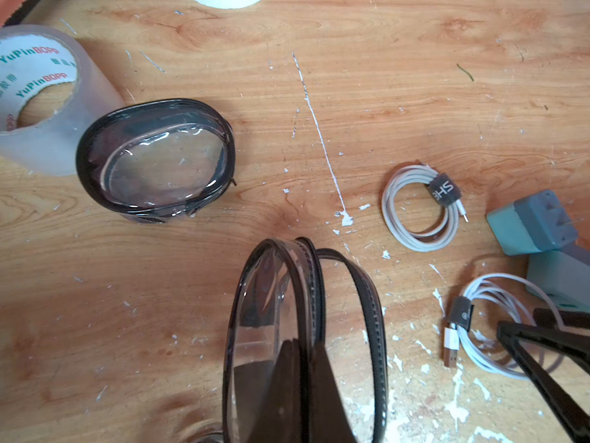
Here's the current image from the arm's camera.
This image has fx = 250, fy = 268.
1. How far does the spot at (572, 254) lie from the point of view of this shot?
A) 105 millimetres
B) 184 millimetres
B
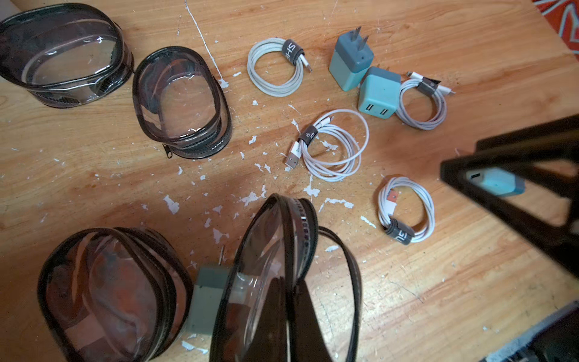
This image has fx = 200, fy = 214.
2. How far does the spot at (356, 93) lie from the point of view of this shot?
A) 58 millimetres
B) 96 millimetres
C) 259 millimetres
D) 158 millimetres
C
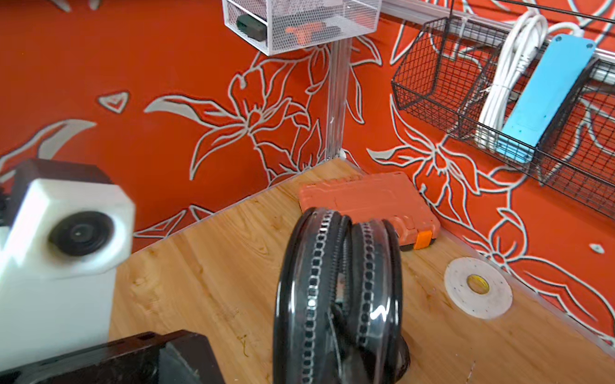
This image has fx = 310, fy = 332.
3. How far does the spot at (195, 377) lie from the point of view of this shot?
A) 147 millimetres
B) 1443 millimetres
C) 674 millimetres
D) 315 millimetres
A
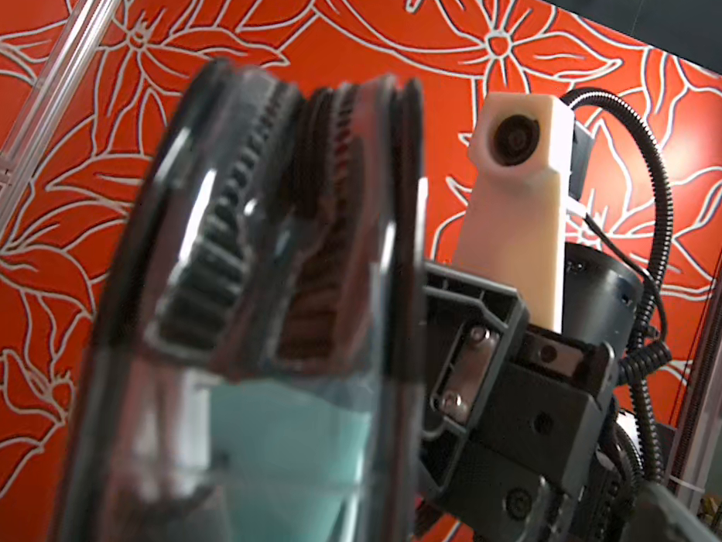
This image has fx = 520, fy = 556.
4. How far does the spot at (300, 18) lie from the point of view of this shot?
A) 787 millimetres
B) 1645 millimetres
A
